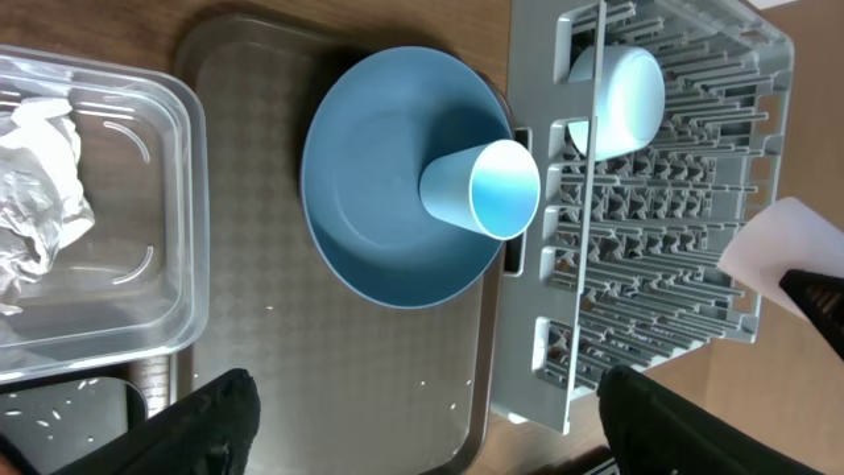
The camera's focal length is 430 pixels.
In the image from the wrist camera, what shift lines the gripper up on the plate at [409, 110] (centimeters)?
left: 1.3 / up: 0.8
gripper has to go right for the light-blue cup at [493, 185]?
yes
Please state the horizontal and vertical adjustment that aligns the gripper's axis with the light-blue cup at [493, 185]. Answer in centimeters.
right: 5.9 / down: 4.8
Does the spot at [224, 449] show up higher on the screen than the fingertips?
no
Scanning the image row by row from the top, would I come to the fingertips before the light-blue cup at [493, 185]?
no
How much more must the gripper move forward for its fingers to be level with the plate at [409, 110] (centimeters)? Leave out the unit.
31.2
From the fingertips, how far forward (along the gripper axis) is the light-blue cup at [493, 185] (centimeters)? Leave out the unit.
27.8
